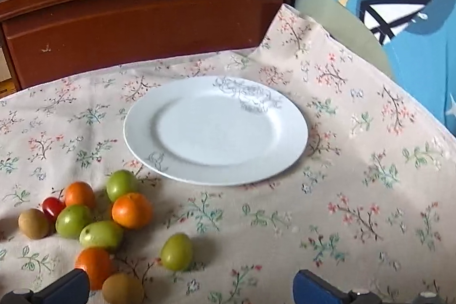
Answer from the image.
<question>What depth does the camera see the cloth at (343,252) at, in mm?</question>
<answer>237 millimeters.</answer>
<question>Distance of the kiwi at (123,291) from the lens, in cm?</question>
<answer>I'd say 20.4 centimeters.</answer>
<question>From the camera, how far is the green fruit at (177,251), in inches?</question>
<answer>Somewhere near 9.0 inches.</answer>
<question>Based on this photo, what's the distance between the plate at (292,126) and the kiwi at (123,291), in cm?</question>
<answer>About 25.5 centimeters apart.</answer>
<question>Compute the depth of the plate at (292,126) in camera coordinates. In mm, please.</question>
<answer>It's roughly 338 millimeters from the lens.</answer>
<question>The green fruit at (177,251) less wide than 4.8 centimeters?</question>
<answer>Yes.</answer>
